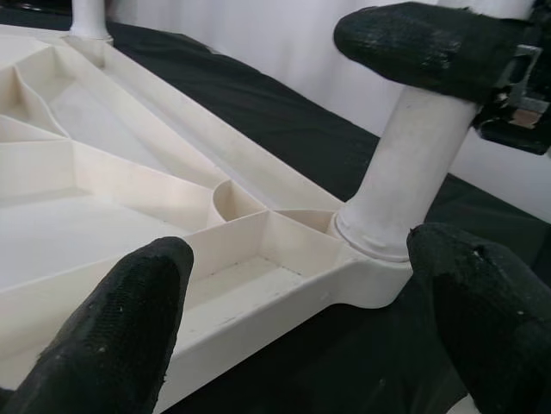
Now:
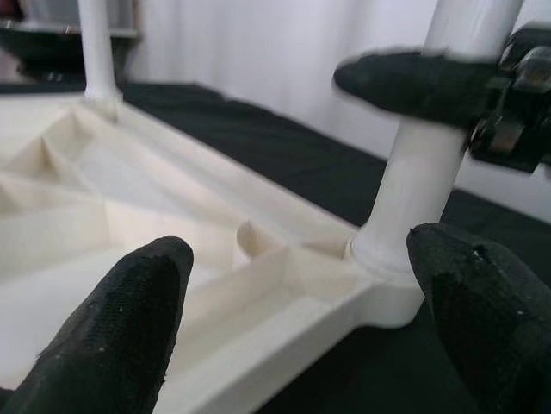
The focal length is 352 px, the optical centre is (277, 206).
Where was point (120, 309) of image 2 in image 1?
on the gripper
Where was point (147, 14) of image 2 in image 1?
out of view
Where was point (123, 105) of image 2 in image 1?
[111, 48]
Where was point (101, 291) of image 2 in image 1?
on the gripper
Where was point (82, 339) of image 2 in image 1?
on the gripper
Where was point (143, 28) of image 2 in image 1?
out of view
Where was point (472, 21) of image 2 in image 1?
out of view
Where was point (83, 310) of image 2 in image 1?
on the gripper
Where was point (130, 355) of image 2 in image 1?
on the gripper
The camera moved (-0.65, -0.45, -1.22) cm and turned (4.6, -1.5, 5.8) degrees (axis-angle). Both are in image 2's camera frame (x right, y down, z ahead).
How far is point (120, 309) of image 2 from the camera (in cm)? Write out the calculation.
Same point in image 1: it moves with the camera, so can't triangulate
Depth by eye ≈ 6.5 cm
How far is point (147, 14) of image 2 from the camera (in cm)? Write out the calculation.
Same point in image 1: out of view, so can't triangulate
Depth by eye ≈ 88.6 cm
